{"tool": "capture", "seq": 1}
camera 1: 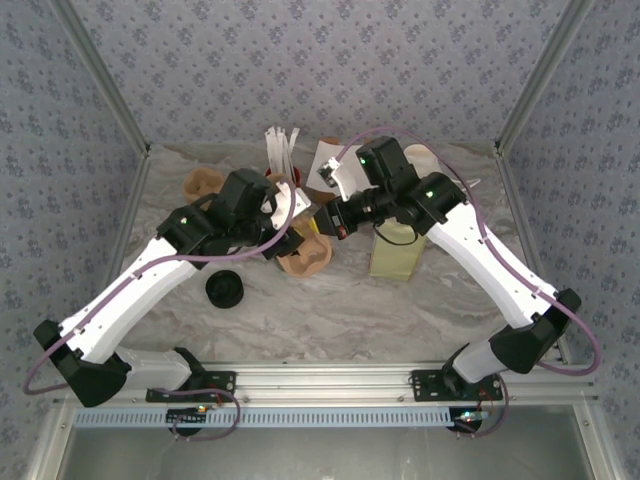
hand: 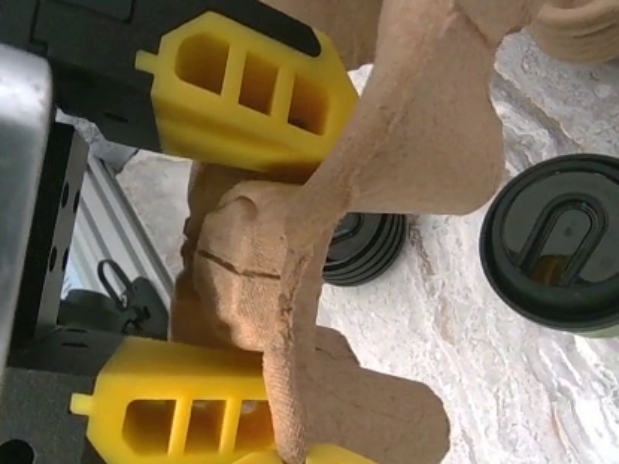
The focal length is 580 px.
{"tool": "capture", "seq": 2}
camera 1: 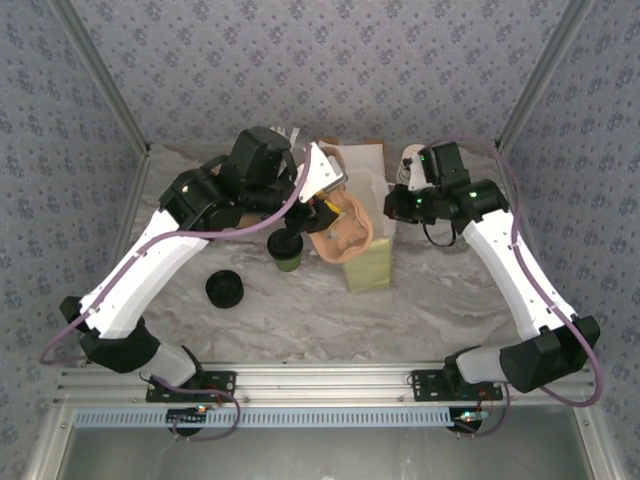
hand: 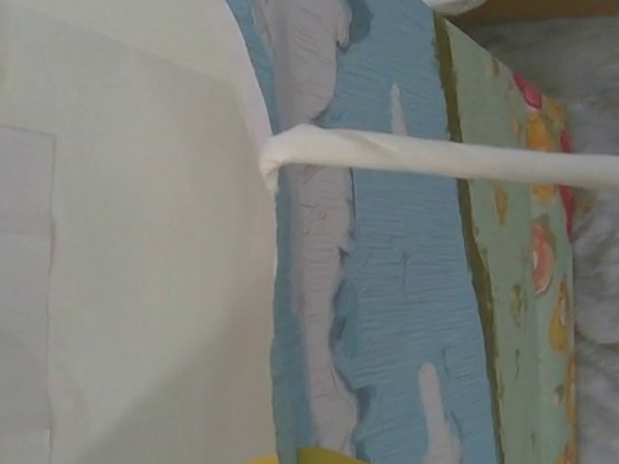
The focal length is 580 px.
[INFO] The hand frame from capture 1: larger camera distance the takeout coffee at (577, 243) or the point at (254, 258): The takeout coffee at (577, 243)
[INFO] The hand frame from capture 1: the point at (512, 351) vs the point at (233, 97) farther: The point at (512, 351)
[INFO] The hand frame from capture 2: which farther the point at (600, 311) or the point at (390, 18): The point at (600, 311)
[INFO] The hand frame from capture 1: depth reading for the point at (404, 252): 456 mm
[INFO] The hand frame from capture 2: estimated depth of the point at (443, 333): 149 mm
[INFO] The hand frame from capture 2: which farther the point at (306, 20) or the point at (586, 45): The point at (586, 45)
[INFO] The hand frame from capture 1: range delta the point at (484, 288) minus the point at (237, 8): 301 mm
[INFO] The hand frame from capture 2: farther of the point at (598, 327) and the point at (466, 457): The point at (598, 327)
